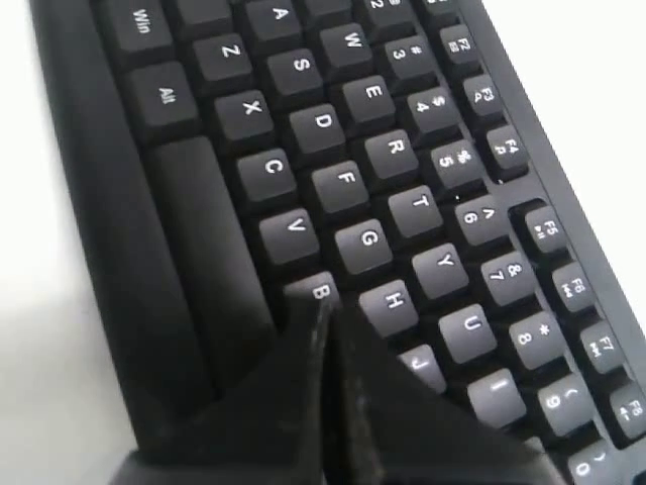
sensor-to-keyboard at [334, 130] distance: 149 mm
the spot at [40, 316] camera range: 135 mm
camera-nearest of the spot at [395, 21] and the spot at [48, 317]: The spot at [48, 317]
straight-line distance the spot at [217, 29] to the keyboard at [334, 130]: 46 mm
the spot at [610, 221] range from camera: 191 mm
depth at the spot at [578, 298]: 151 mm
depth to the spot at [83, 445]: 130 mm
